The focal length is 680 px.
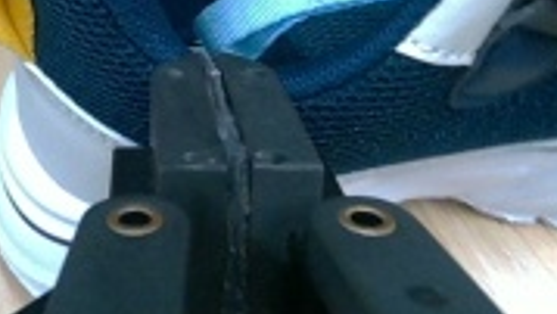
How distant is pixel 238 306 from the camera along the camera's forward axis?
0.083m

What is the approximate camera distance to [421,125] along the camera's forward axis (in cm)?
12.9

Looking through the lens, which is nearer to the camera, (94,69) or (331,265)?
(331,265)

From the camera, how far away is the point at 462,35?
0.347 ft

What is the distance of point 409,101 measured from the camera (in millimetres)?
122

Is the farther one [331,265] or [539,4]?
[539,4]

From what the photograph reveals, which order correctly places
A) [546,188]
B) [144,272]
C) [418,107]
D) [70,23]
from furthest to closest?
1. [546,188]
2. [418,107]
3. [70,23]
4. [144,272]

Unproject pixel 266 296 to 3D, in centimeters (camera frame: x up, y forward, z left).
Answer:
(-1.6, 8.3, 0.2)

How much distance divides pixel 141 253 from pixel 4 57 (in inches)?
6.43

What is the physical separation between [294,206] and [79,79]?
45mm

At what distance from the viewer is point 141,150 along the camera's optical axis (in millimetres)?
91

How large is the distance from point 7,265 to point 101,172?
0.064 metres

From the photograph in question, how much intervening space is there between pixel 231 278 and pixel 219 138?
0.017 meters

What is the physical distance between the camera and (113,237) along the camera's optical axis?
2.68 inches

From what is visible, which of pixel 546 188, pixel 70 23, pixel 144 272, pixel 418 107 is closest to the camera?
pixel 144 272

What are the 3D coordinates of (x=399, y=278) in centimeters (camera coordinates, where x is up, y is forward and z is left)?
(-1.1, 6.7, -1.1)

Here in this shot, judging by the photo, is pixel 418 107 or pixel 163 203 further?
pixel 418 107

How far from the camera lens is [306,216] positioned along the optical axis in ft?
0.267

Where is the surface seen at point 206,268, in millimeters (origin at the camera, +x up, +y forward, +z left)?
(-13, 81, 9)

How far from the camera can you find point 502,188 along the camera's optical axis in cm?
16.8

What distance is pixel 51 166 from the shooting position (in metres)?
0.140

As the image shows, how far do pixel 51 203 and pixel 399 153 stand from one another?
2.97 inches

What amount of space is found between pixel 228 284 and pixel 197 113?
22mm
